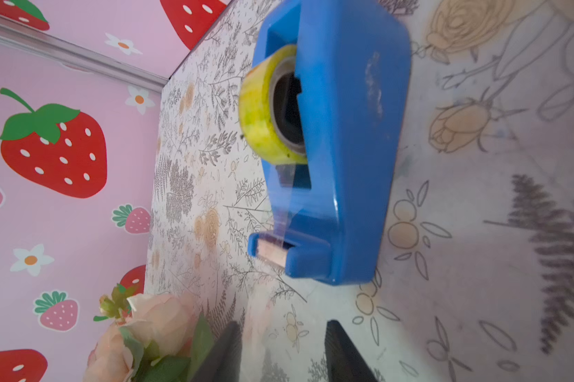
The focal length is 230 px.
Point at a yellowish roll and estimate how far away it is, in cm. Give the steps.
Location: (260, 107)
Opposite edges: (239, 109), (297, 104)
Apparent size = sqrt((297 - 239)^2 + (109 - 104)^2) = 58 px
Physical size ≈ 2.3 cm
Distance from the camera = focal length * physical size / apparent size = 230 * 2.3 / 58 = 9.1 cm
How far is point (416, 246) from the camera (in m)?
0.098
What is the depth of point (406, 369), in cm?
9.8
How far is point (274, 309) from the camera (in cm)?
17.0
